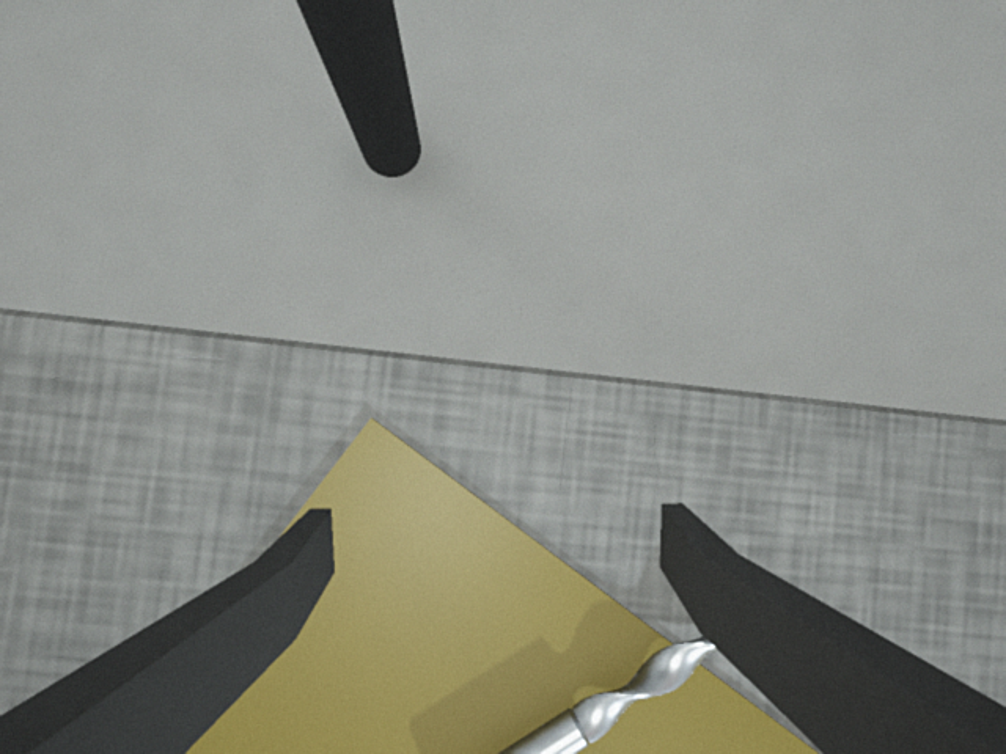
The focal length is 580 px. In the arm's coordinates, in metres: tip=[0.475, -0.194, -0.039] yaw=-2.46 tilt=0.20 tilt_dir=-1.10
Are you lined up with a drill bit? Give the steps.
Drill bit: pixel (613, 702)
Where the gripper would land: (493, 516)
Offset right in the image ≈ 0.032 m
Offset up in the image ≈ -0.049 m
Image right, in the arm's axes = (cos(yaw), sin(yaw)) = (cos(-2.46), sin(-2.46)) = (-0.777, -0.630)
Image up, in the arm's axes = (-sin(yaw), cos(yaw)) = (0.630, -0.777)
Move = offset right * image right + offset up * image up = 0.032 * (-0.777, -0.630) + (-0.049) * (0.630, -0.777) = (-0.056, 0.018) m
Target = tip + move = (0.475, -0.194) + (-0.056, 0.018) = (0.419, -0.176) m
Distance to move = sqrt((-0.056)^2 + 0.018^2) = 0.059 m
Lined up (within 0.02 m)? 0.059 >= 0.02, so no
